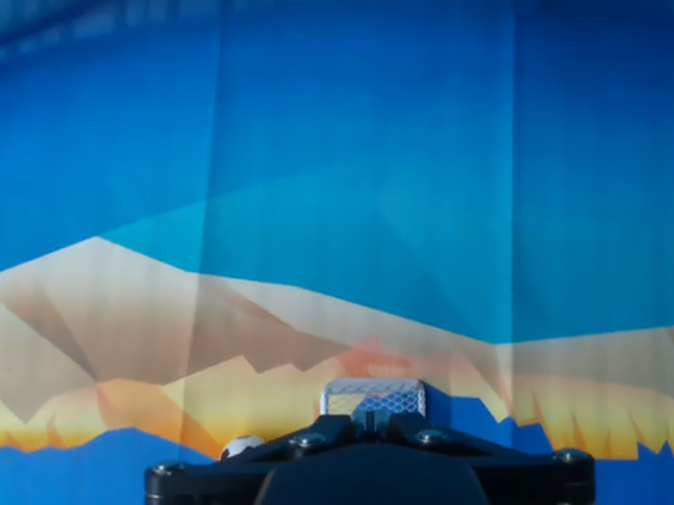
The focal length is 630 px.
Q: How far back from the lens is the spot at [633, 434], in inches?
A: 15.9 in
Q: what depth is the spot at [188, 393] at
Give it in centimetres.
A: 43.4 cm
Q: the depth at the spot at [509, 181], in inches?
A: 17.2 in
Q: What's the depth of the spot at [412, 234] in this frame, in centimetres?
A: 43.7 cm
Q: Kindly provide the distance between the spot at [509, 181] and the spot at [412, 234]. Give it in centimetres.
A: 7.8 cm
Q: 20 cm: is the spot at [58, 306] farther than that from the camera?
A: yes
